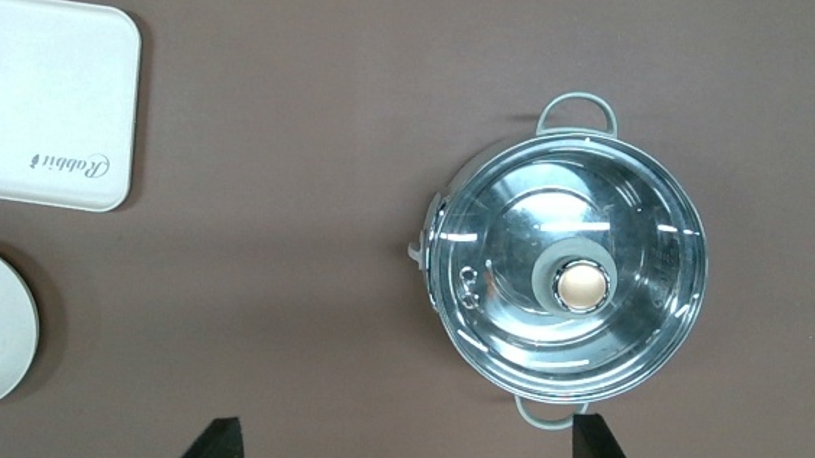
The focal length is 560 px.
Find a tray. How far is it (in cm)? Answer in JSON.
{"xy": [58, 59], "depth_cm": 59.5}
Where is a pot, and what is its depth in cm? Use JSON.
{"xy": [559, 252], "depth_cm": 45.4}
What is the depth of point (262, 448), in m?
0.655
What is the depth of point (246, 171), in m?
0.614
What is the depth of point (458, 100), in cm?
60.2
